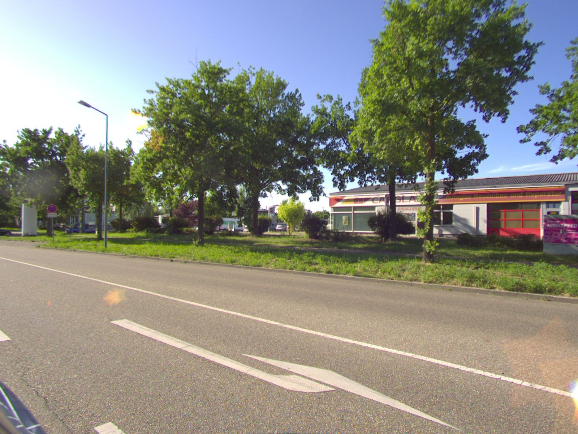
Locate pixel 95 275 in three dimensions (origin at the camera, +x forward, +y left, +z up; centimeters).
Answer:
(1137, 608, -179)

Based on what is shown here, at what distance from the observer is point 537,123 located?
16.9m

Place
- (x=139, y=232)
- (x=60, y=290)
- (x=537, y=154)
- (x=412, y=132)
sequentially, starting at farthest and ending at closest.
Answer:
(x=139, y=232) > (x=537, y=154) > (x=412, y=132) > (x=60, y=290)

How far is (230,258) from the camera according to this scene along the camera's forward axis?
14.8m

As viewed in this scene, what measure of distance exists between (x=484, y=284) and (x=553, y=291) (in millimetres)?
1415

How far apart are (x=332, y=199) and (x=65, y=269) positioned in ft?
90.0

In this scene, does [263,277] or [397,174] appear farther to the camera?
[397,174]

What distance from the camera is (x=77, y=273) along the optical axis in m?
11.7

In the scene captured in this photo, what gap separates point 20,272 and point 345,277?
1077 cm

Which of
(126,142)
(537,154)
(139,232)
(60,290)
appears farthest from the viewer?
(139,232)

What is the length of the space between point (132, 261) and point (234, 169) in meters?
7.50

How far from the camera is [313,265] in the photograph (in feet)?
43.3

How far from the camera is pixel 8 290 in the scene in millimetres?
8289

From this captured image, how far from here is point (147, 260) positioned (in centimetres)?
1758

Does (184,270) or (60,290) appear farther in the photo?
(184,270)

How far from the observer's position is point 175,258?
55.4 ft

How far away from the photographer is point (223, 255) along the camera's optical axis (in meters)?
16.4

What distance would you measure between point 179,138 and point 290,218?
24414 millimetres

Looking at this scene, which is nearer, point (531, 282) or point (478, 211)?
point (531, 282)

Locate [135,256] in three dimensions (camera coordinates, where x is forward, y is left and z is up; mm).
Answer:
(18445, 7837, -1977)

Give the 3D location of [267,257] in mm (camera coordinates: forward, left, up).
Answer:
(15149, 880, -1648)

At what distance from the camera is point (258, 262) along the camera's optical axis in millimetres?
13946

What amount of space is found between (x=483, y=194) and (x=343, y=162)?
1484 centimetres
